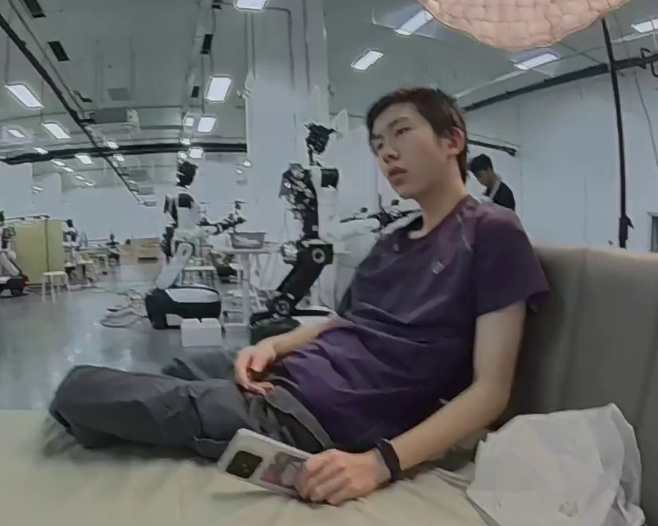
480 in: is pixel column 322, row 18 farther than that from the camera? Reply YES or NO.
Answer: NO.
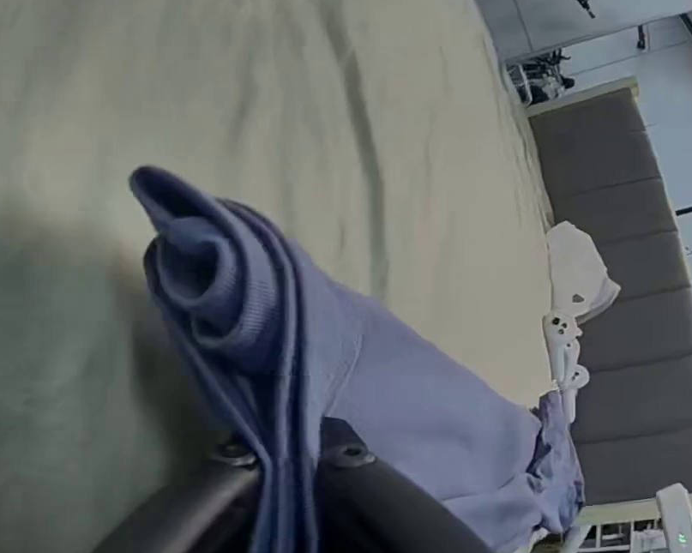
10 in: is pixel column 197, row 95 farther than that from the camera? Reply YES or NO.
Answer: NO.
